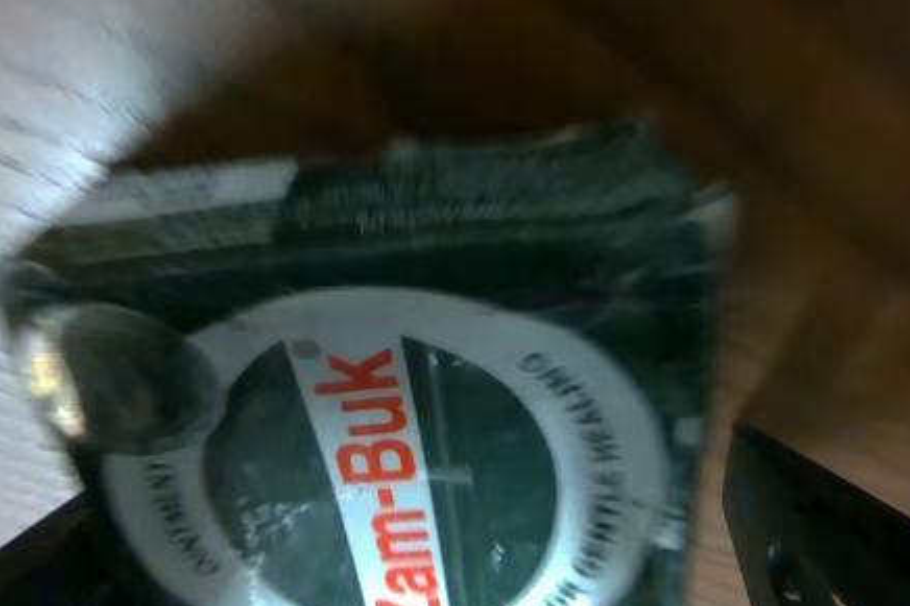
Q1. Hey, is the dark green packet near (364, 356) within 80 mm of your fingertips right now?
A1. yes

